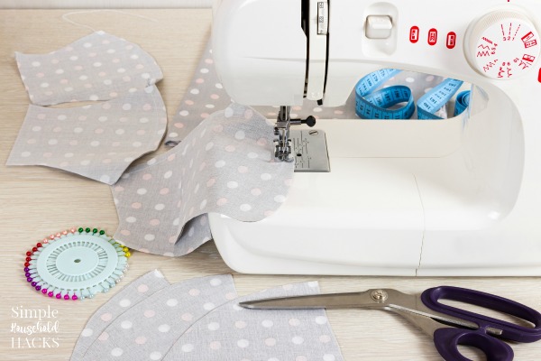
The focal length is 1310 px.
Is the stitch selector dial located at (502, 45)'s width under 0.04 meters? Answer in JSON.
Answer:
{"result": false}
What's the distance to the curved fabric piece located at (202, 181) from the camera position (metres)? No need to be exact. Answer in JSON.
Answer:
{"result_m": 1.15}
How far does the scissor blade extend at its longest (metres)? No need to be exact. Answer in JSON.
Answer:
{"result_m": 0.11}
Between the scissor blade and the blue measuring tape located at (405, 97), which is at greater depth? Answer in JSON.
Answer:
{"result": "blue measuring tape"}
